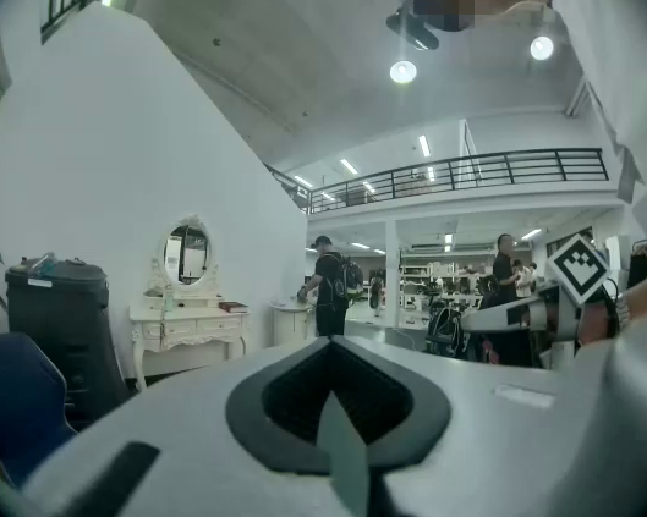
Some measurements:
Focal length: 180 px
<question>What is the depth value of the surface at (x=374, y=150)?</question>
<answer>~231in</answer>
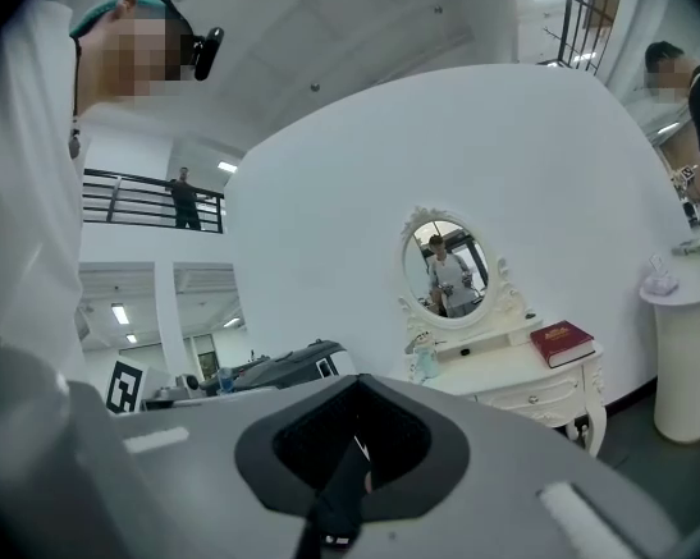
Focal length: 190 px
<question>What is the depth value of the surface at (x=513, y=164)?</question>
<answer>~30in</answer>
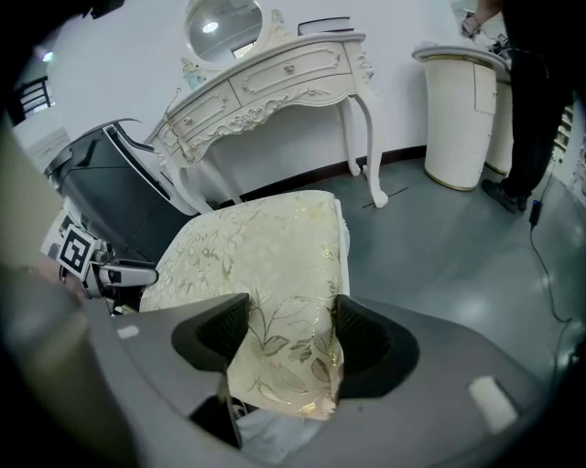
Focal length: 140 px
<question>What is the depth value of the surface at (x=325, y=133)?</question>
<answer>~31in</answer>
